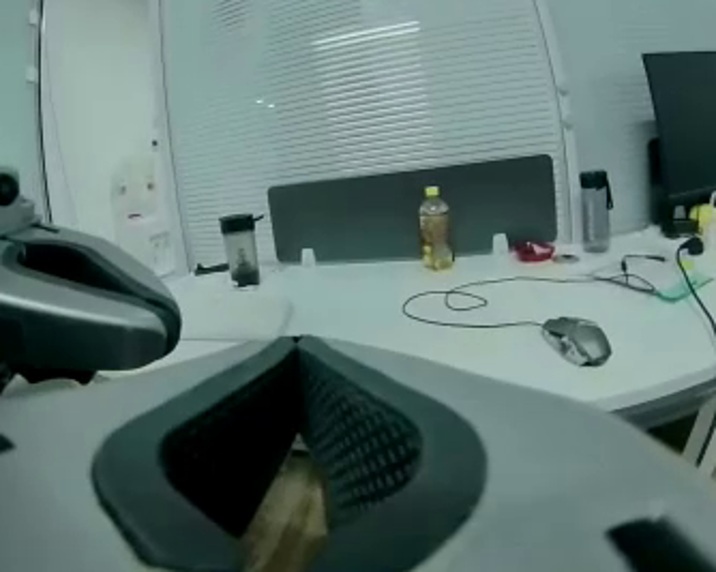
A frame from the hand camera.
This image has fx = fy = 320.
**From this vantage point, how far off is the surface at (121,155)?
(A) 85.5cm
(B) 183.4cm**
B

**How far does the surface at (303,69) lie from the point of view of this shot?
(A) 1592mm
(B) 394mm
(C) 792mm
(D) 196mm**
C

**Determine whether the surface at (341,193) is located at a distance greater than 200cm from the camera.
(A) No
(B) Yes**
A

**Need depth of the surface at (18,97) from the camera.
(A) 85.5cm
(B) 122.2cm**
A

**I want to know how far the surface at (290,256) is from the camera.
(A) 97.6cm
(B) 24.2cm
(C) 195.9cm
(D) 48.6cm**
A

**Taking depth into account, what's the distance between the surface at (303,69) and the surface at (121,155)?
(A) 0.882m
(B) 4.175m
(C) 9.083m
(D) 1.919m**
D

